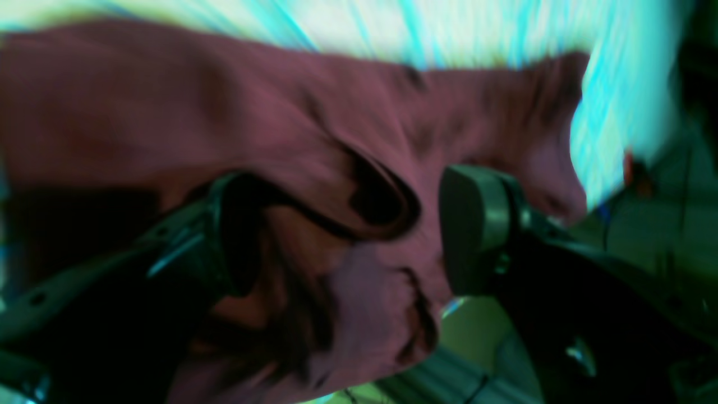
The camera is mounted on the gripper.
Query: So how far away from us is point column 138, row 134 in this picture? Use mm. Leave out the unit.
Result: 107
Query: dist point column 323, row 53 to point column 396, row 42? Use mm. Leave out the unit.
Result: 57
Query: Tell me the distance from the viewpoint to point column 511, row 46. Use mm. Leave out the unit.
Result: 268
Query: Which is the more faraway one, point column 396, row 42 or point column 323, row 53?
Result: point column 396, row 42
